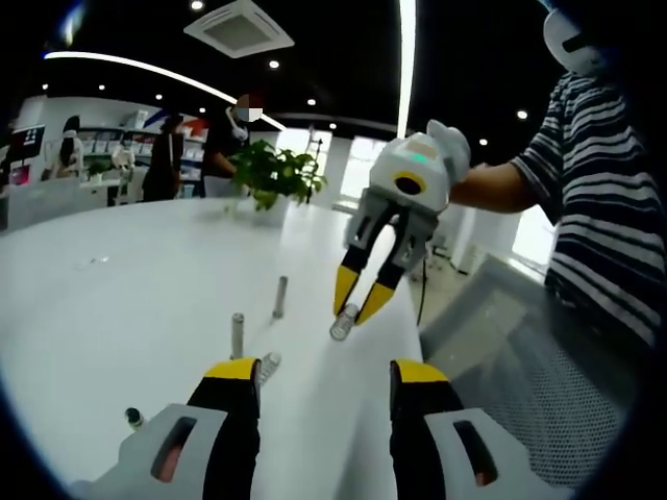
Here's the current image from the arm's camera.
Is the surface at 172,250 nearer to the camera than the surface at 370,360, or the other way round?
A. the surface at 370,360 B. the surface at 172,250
A
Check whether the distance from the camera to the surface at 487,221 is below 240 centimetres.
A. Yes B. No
B
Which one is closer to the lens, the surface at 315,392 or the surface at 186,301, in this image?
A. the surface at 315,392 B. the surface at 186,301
A
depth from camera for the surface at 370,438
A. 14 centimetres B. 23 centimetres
A
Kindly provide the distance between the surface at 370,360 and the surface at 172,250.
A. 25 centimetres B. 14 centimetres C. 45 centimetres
C
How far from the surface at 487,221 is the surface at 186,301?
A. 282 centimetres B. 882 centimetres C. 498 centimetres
C
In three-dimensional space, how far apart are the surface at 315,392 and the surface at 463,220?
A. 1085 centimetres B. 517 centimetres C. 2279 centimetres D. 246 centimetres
B
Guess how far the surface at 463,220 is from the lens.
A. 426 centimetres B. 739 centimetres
A
